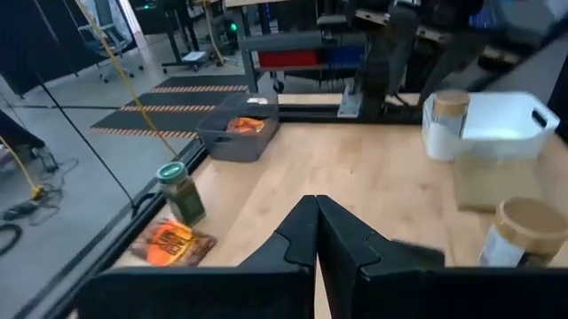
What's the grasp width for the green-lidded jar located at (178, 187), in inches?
2.0 inches
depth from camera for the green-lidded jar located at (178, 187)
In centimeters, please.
45.4 centimeters
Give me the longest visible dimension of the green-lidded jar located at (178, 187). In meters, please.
0.113 meters
